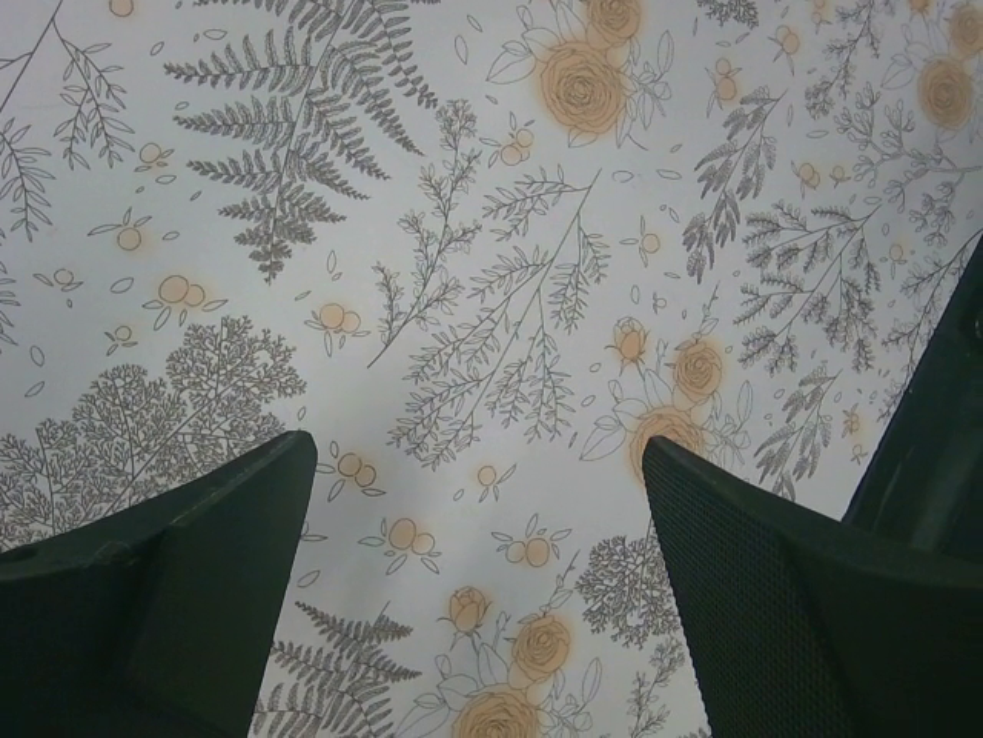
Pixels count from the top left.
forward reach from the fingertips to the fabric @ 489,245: 5.1in
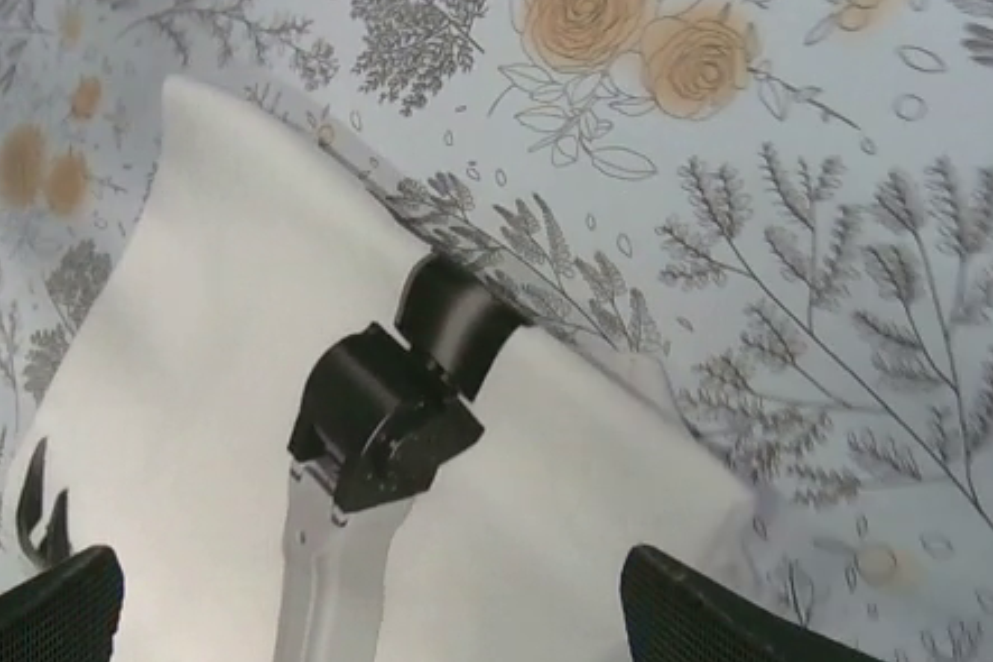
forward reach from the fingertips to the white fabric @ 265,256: 6.5in
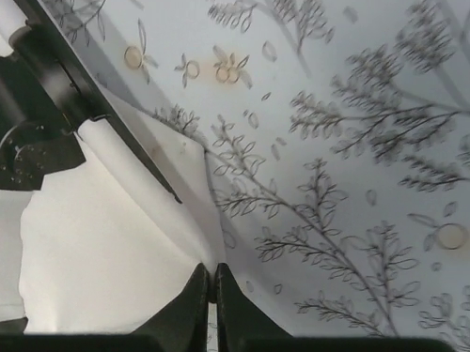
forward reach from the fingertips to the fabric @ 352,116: 0.9in
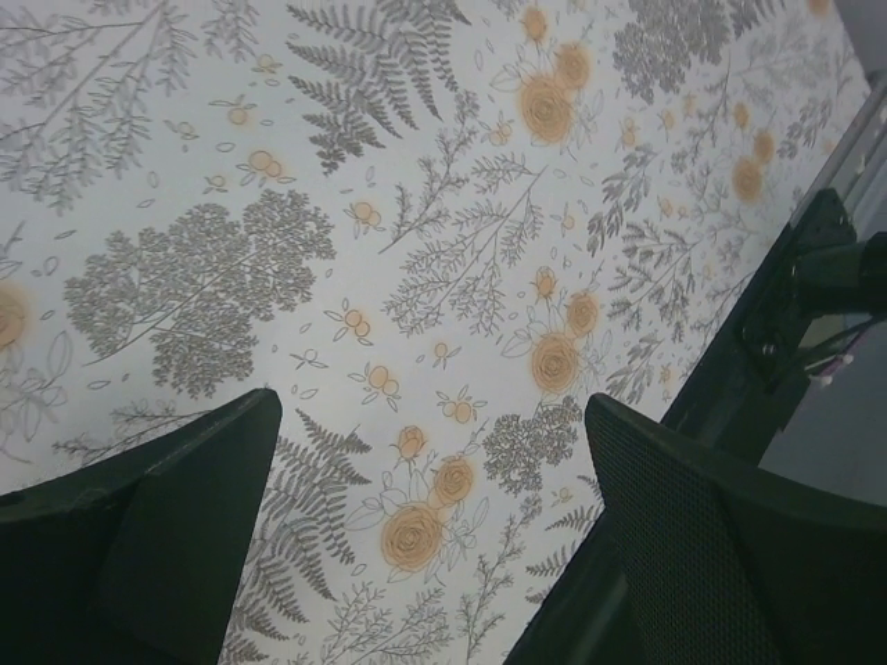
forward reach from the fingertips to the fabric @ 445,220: 7.3in
